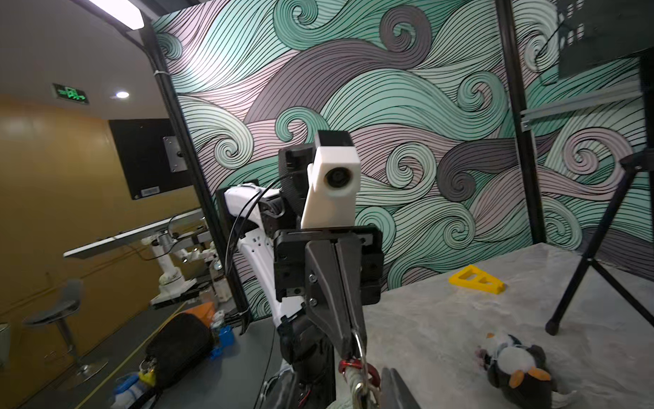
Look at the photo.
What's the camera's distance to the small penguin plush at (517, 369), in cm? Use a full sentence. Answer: From where the picture was taken, the small penguin plush at (517, 369) is about 35.9 centimetres away.
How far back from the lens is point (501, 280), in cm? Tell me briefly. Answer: Point (501, 280) has a depth from the camera of 61.0 centimetres.
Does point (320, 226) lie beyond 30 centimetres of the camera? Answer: No
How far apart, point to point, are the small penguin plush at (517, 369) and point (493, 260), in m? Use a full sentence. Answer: Taking depth into account, the small penguin plush at (517, 369) and point (493, 260) are 0.418 metres apart.
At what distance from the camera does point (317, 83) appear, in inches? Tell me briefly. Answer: Point (317, 83) is at a depth of 28.8 inches.
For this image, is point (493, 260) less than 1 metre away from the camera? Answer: Yes
